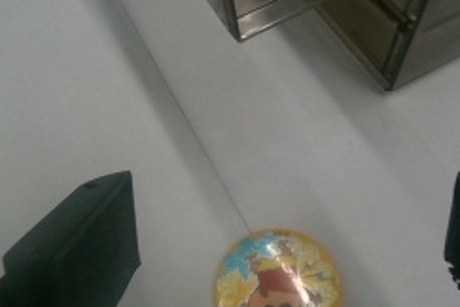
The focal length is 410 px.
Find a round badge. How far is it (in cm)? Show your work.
Pixel: (279, 288)
Edge pixels: (214, 293), (341, 293)
Size in pixels = 341 − 214 = 127 px
Real size ≈ 4.4 cm
Depth = focal length × real size ÷ size in pixels = 410 × 4.4 ÷ 127 = 14.2 cm
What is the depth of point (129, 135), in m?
0.177
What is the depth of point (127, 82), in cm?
18.9
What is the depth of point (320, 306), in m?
0.139
